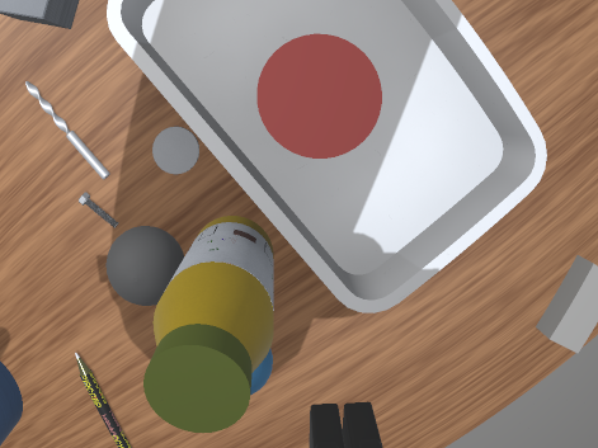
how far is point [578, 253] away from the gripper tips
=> approx. 0.240 meters
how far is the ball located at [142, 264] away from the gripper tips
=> approx. 0.145 meters
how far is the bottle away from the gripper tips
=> approx. 0.056 meters
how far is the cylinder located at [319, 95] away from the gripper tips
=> approx. 0.144 meters
